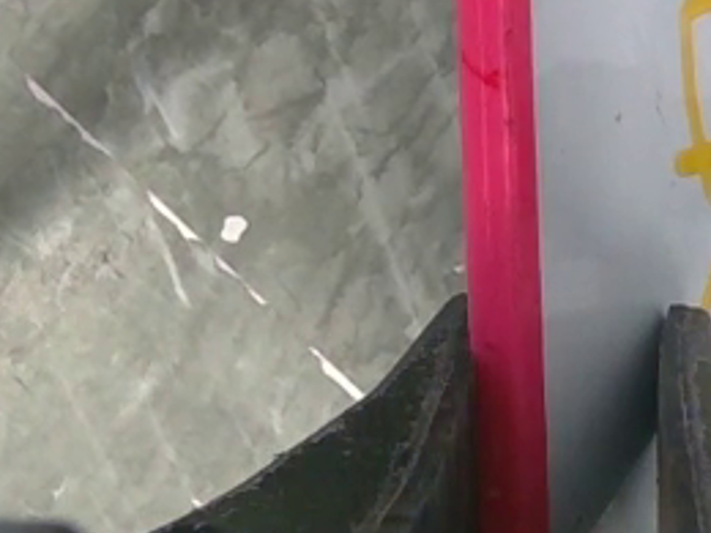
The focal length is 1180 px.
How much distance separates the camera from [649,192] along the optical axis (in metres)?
0.136

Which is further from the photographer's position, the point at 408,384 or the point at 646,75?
the point at 646,75

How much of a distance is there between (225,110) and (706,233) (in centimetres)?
18.9

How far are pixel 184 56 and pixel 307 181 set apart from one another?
0.145ft

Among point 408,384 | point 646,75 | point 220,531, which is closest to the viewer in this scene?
point 220,531

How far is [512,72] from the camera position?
0.375ft

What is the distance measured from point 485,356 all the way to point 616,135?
0.030 metres

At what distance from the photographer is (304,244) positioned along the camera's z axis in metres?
0.325

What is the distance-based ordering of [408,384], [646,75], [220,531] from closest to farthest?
[220,531]
[408,384]
[646,75]

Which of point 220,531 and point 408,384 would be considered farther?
point 408,384

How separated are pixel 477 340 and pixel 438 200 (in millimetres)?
209

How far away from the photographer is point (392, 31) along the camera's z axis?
32.0cm

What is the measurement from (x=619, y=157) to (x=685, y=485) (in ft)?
0.163

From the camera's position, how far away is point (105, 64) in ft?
1.032

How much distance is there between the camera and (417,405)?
0.355ft

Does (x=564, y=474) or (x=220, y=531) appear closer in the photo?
(x=220, y=531)

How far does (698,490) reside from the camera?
0.086 metres

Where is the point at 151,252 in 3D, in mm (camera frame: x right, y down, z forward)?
(-50, -4, 322)

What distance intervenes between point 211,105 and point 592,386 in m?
0.207

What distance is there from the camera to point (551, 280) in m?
0.121

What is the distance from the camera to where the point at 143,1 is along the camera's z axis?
12.33 inches

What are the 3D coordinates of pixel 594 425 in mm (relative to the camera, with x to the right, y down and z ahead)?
(26, 17, 129)

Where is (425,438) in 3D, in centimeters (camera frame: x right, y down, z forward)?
(0.6, 1.4, 10.1)
